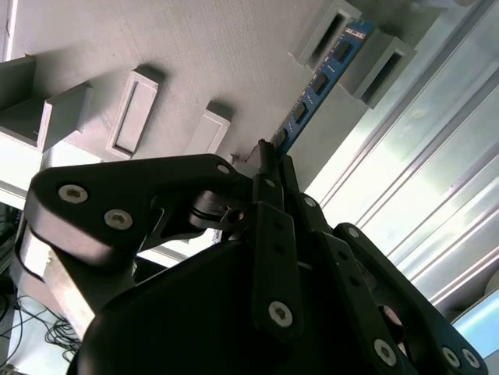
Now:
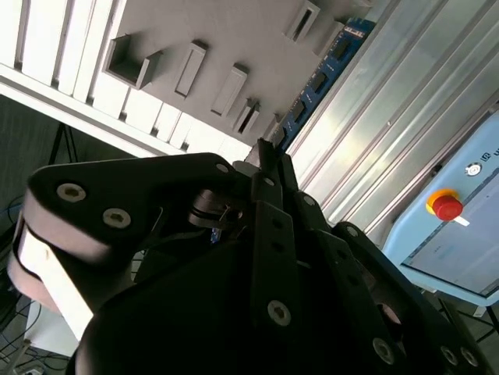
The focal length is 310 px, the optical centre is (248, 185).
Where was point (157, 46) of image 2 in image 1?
[82, 74]
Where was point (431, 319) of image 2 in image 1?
on the gripper
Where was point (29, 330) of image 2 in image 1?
[11, 357]
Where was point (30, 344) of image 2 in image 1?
[14, 369]
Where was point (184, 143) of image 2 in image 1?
hidden
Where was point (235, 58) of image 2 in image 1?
[211, 93]
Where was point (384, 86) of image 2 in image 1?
[452, 136]
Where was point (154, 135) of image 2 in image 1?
hidden
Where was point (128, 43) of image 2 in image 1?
[32, 69]
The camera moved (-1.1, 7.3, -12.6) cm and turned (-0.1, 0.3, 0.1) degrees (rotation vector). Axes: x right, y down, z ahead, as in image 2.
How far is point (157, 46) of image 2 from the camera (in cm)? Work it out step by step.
Same point in image 1: (82, 74)
Lens distortion: small
With the camera's turn undone = (82, 74) rotated by (0.1, -0.3, -0.1) degrees = (80, 73)
Parallax in x = 80 - 157 = -77 px
Pixels from centre = 80 - 248 = -168 px
Depth = (focal length * move right - pixels from centre * move ahead) / parallax = (310 * (-1.1) - (-168) * (-12.6)) / (-77) = (-341 - 2116.8) / (-77) = -2457.8 / (-77) = 31.9 cm
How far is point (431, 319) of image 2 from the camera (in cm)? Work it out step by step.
Same point in image 1: it moves with the camera, so can't triangulate
Depth ≈ 9.3 cm
